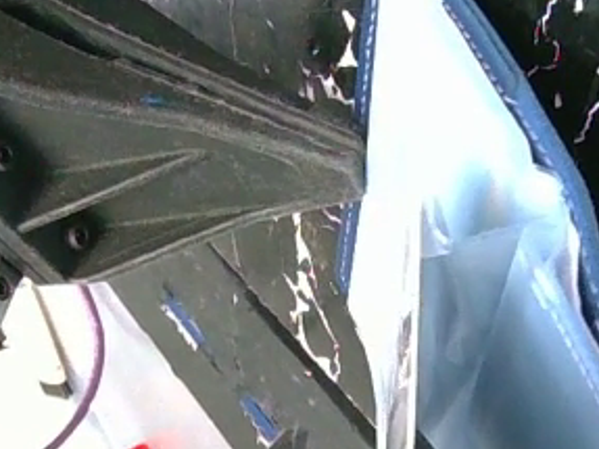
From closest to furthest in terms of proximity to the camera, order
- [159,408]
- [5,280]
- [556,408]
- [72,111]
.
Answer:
[556,408] < [72,111] < [5,280] < [159,408]

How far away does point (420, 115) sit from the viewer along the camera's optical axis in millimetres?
163

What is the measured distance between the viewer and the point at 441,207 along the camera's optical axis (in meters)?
0.158

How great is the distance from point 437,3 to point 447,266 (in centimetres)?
5.2

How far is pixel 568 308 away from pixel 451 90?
0.049 metres

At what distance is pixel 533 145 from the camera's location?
13.6cm

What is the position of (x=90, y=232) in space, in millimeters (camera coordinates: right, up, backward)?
(-52, -3, -211)

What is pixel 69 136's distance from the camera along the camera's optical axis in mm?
187

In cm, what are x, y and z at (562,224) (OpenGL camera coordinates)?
(4.2, 0.0, -12.8)

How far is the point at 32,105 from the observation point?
182 mm

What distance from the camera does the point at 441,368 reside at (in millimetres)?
139

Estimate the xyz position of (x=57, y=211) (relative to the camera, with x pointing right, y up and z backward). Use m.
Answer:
(-0.055, 0.002, -0.193)

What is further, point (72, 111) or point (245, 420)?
point (245, 420)

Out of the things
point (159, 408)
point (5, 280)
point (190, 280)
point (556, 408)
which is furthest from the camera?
point (159, 408)

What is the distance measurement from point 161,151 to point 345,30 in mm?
50

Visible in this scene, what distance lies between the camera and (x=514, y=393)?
13.5cm

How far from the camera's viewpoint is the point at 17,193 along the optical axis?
19.1 cm

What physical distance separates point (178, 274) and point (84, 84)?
0.218 m

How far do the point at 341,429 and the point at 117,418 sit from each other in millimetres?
436

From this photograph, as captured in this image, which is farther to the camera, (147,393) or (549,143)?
(147,393)

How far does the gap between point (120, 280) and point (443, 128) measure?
1.140 feet

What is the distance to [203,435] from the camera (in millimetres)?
449

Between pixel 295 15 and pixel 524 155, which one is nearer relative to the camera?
pixel 524 155
